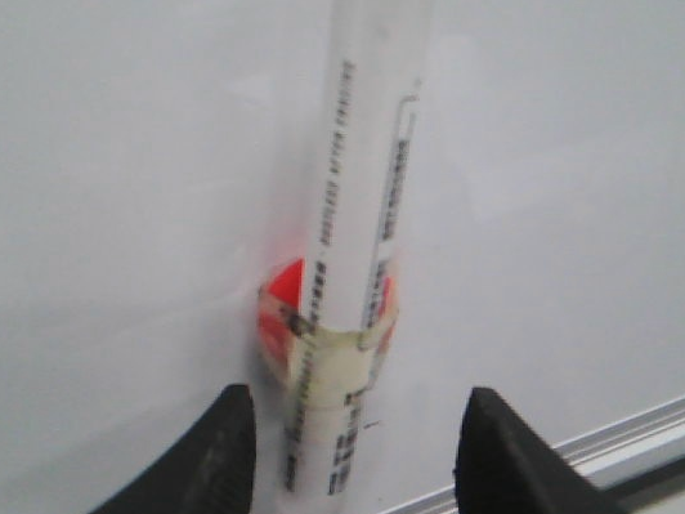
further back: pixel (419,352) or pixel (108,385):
pixel (419,352)
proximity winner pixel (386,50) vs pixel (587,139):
pixel (386,50)
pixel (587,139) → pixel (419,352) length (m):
0.063
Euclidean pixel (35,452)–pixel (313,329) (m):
0.069
